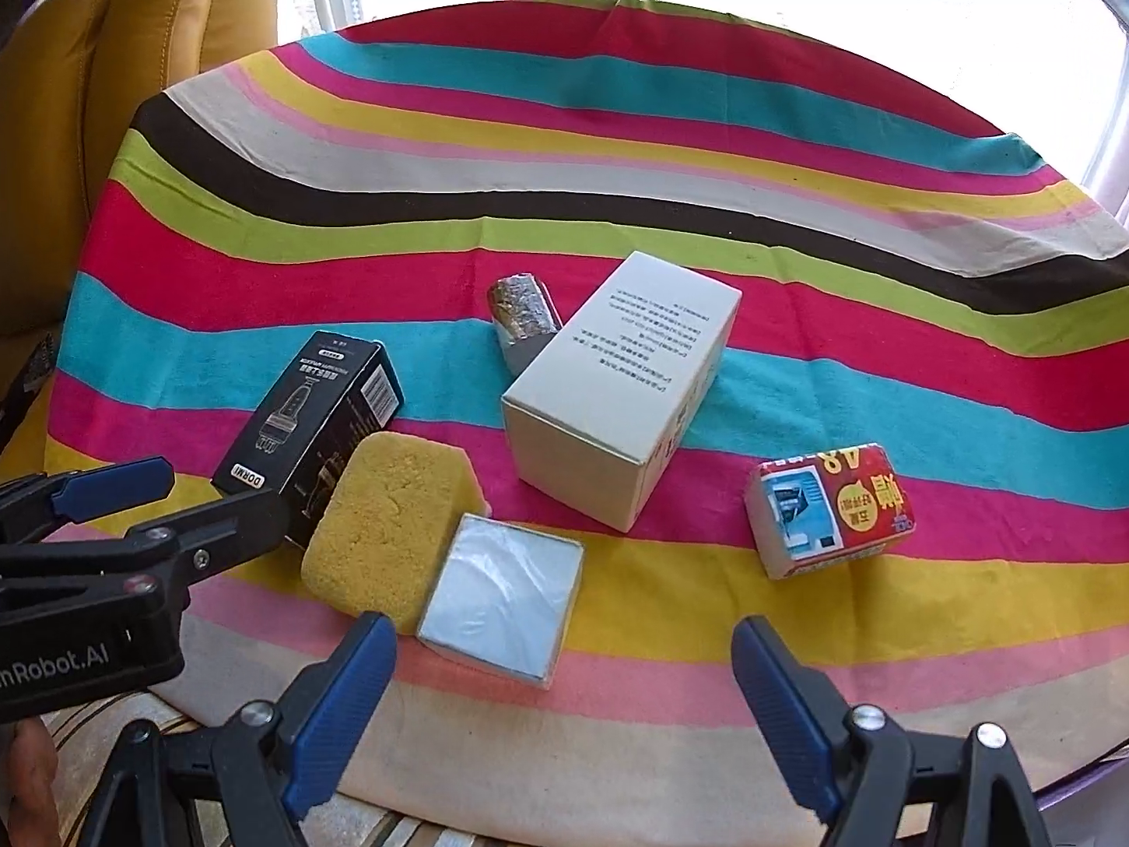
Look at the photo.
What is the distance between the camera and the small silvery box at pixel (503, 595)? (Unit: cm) 13.5 cm
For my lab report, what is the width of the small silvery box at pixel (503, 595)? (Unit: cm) 4.1 cm
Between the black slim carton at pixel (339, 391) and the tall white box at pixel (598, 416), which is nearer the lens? The tall white box
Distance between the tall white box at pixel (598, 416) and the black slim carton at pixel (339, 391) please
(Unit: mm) 100 mm
